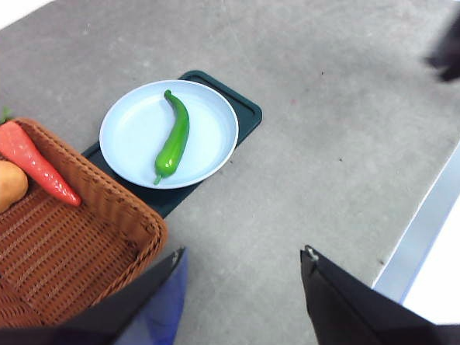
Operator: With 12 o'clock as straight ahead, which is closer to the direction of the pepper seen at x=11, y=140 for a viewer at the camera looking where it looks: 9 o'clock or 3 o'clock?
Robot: 9 o'clock
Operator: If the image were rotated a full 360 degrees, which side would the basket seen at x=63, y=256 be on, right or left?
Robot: left
